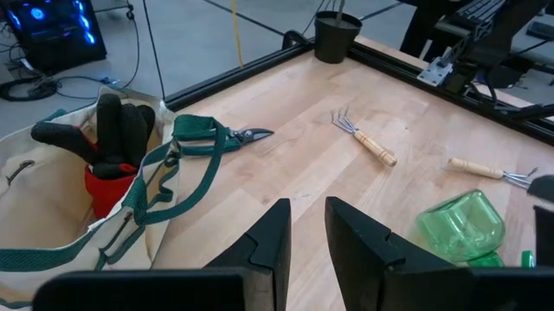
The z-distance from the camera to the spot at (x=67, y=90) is 75.6 in.
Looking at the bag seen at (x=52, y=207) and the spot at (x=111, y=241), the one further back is the bag seen at (x=52, y=207).
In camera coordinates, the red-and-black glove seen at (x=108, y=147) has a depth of 10.9 in.
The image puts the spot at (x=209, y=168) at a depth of 11.9 in.
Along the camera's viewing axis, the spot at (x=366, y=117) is 22.8 in out.
